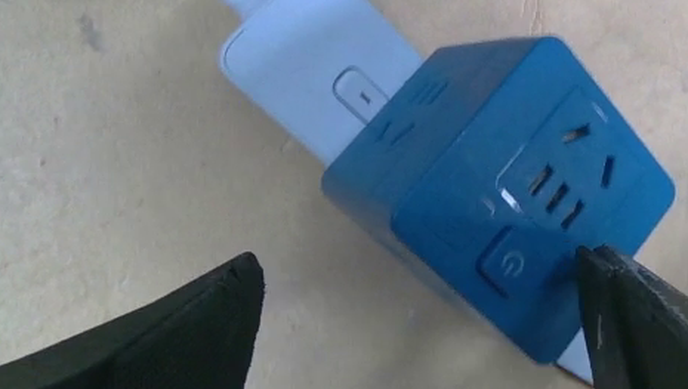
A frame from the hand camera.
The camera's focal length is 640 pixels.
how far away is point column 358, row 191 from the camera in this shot 155 mm
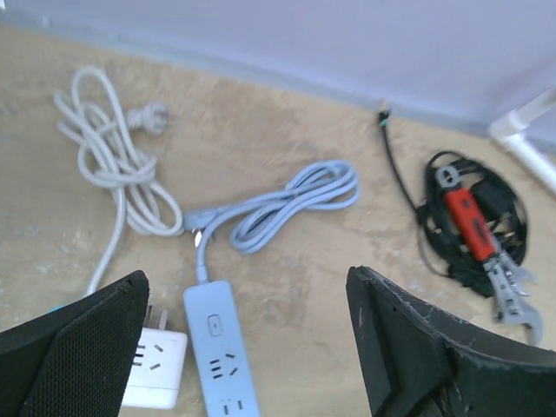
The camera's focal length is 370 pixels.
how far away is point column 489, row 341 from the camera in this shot 77 mm
